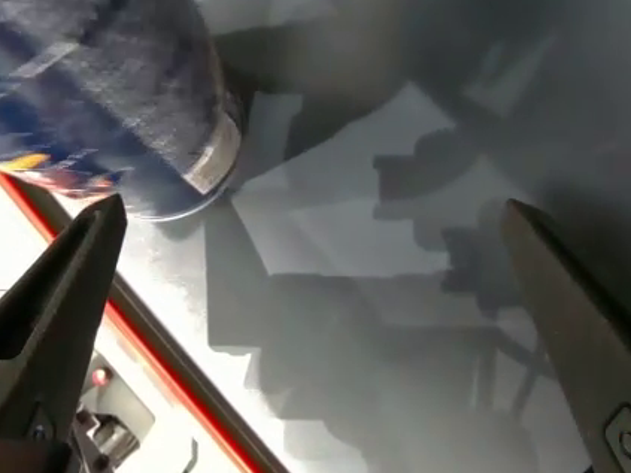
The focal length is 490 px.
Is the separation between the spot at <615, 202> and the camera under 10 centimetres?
no
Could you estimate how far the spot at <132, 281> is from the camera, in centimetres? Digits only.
19.2
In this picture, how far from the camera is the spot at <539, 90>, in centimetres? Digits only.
19.3
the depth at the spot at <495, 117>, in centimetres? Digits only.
19.4
